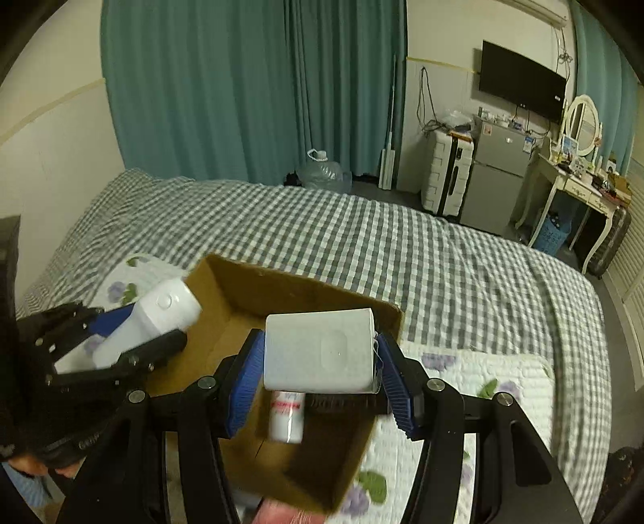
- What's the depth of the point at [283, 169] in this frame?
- It's about 1974 millimeters away.
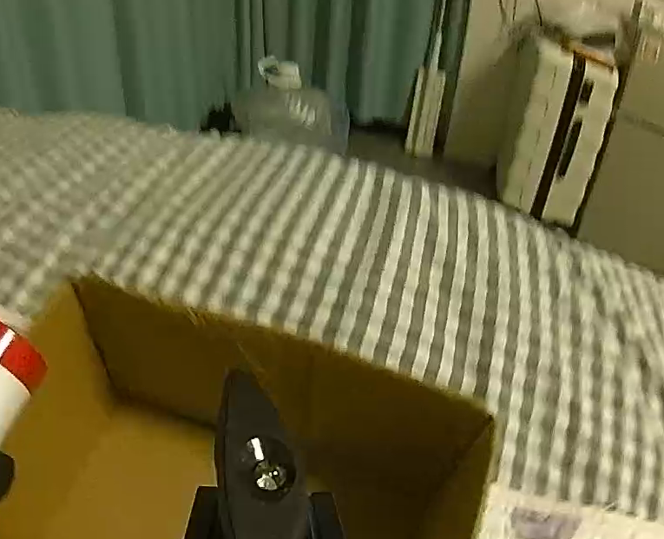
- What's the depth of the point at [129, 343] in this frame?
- It's about 268 millimeters away.
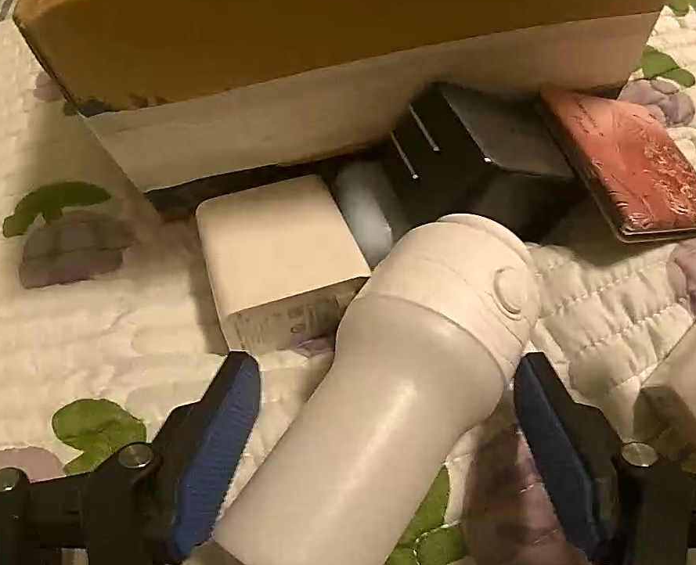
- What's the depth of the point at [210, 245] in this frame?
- It's about 151 millimeters away.
